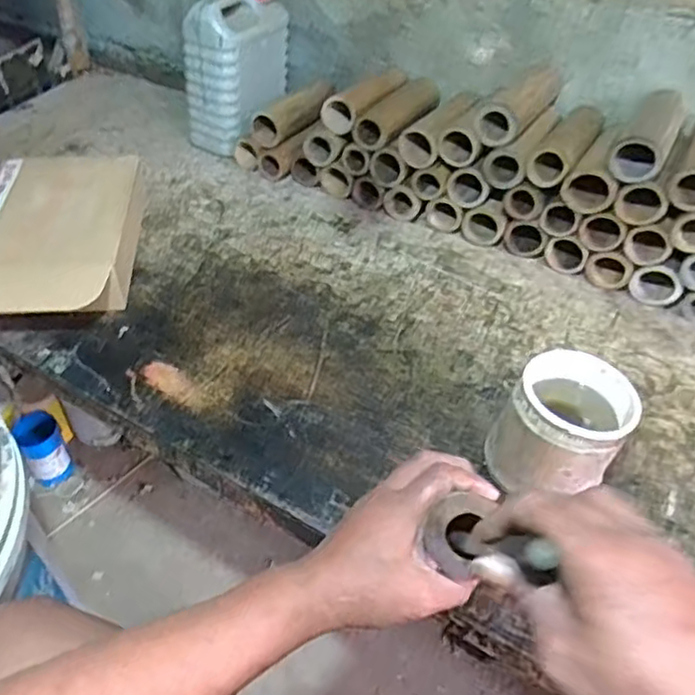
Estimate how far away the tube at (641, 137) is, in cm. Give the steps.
Opposite edges: (675, 90), (622, 184)
Physical size: about 13.0 cm
Size in pixels = sqrt((675 - 622)^2 + (184 - 90)^2) = 108 px
Focal length: about 630 px
Depth = focal length * physical size / size in pixels = 630 * 13.0 / 108 = 75.8 cm
